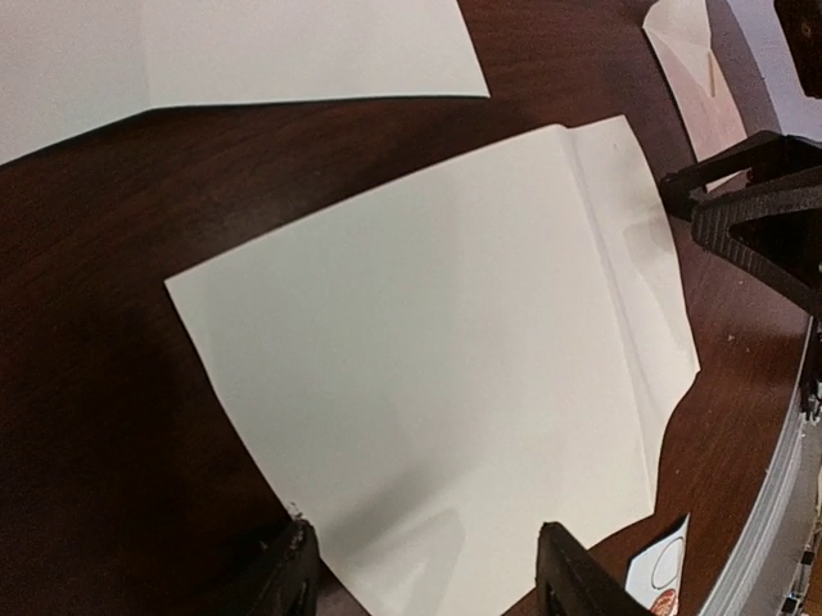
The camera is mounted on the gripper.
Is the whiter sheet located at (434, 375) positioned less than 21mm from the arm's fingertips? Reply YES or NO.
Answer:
NO
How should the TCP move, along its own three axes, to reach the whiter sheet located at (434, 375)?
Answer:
right 2mm, then up 26mm, then forward 37mm
